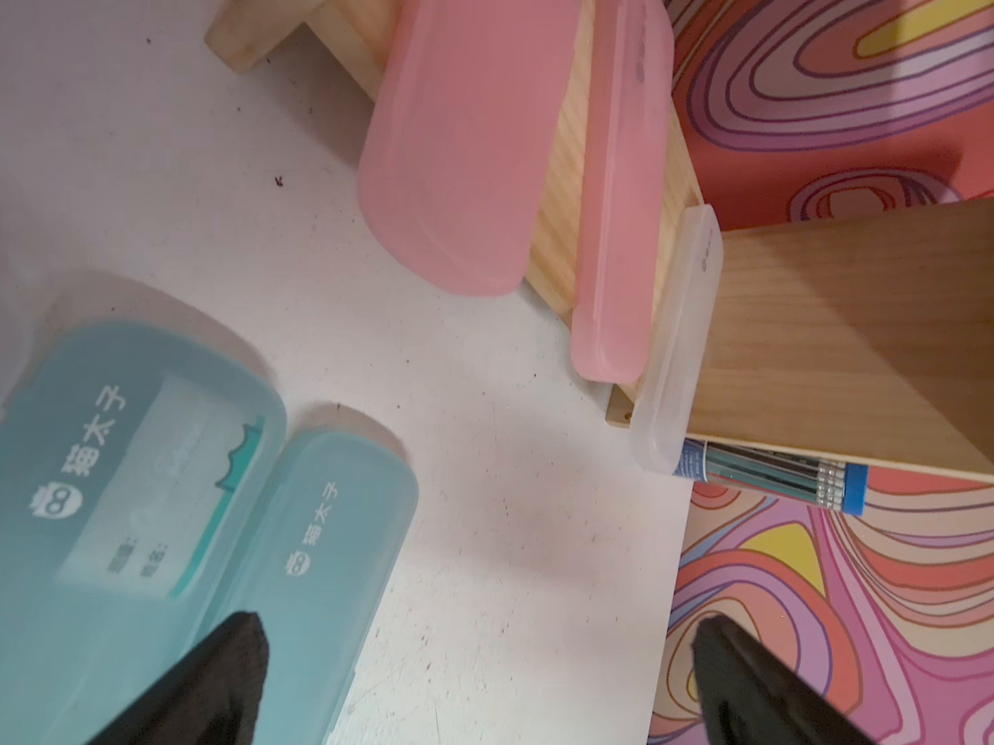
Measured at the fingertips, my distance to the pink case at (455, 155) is 14 centimetres.
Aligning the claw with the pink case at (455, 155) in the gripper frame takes 1 centimetre to the left and 9 centimetres up.
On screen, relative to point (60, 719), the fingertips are higher.
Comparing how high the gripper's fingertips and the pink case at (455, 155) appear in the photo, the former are lower.
